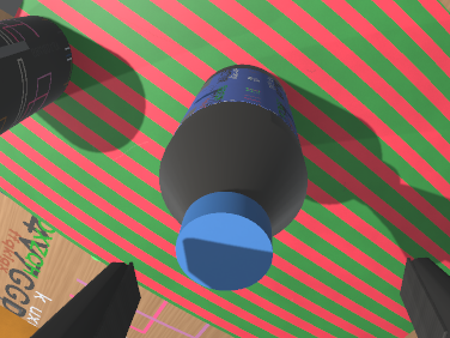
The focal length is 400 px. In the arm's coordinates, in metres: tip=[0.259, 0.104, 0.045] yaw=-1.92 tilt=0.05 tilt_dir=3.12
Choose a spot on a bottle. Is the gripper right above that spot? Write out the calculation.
Bottle: at (233, 168)
Spot straight below the gripper: (266, 196)
Error right in the image ≈ -0.011 m
Error up in the image ≈ 0.010 m
Image right, in the arm's axes = (cos(yaw), sin(yaw)) = (cos(-1.92), sin(-1.92)) = (-0.342, -0.940)
Image up, in the arm's axes = (-sin(yaw), cos(yaw)) = (0.940, -0.342)
Move = error right · image right + error up · image up = -0.011 · (-0.342, -0.940) + 0.010 · (0.940, -0.342) = (0.013, 0.007) m
New position = tip + move = (0.259, 0.104) + (0.013, 0.007) = (0.272, 0.111) m
Length of the move = √(0.013² + 0.007²) = 0.015 m
Lined up (within 0.02 m)? 0.015 < 0.02, so yes
